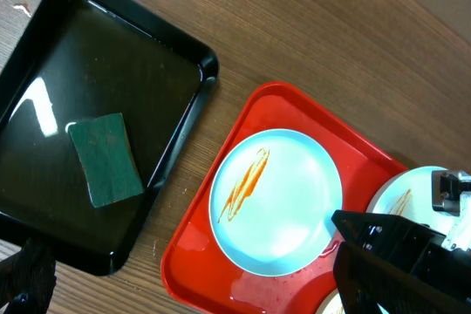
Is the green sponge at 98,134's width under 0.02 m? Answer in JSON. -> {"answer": false}
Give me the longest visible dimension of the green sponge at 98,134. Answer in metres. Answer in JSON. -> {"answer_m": 0.088}
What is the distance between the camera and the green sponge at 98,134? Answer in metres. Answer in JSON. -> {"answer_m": 0.291}
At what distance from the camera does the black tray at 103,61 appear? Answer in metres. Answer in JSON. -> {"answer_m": 0.320}
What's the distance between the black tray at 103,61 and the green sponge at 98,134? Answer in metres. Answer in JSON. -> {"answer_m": 0.090}
